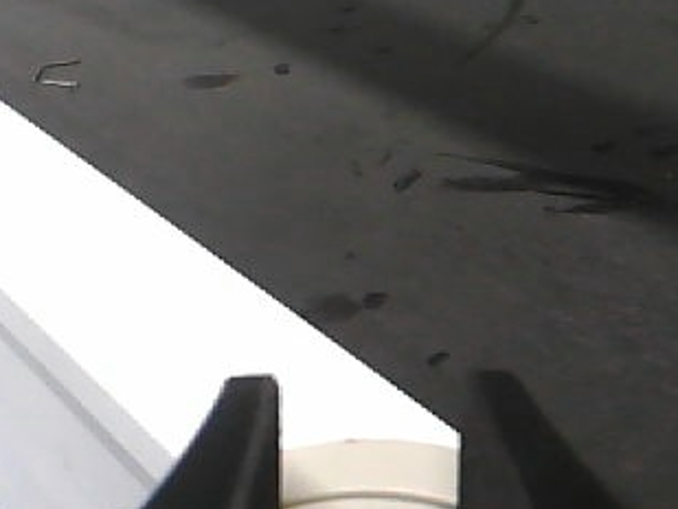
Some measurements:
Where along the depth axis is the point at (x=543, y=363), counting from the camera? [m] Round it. 0.35 metres
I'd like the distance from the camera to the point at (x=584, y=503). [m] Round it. 0.09 metres
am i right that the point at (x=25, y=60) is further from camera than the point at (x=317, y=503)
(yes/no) yes
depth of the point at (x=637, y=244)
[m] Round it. 0.40 metres
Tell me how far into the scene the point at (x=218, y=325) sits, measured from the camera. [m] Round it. 0.34 metres
